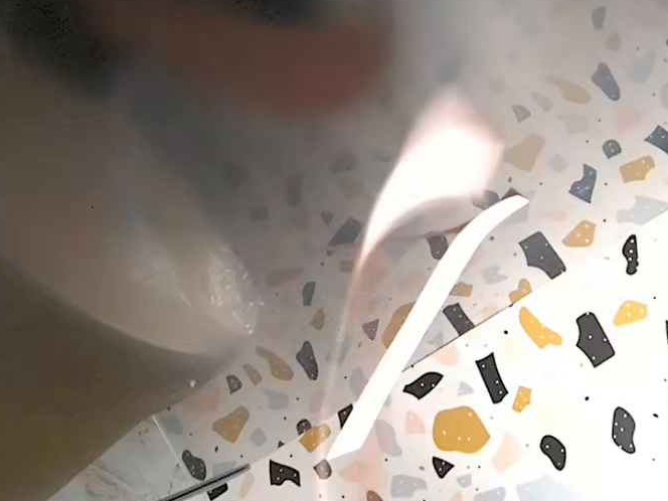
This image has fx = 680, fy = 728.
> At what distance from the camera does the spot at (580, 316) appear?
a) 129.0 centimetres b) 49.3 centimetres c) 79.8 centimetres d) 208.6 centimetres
c) 79.8 centimetres
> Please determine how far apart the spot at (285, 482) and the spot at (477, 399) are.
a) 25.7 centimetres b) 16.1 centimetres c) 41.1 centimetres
a) 25.7 centimetres
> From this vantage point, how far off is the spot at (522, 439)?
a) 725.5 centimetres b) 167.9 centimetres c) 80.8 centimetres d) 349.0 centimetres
c) 80.8 centimetres
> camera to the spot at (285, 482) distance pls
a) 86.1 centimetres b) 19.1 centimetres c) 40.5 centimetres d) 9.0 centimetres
a) 86.1 centimetres
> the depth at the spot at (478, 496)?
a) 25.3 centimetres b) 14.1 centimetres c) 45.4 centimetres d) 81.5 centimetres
d) 81.5 centimetres
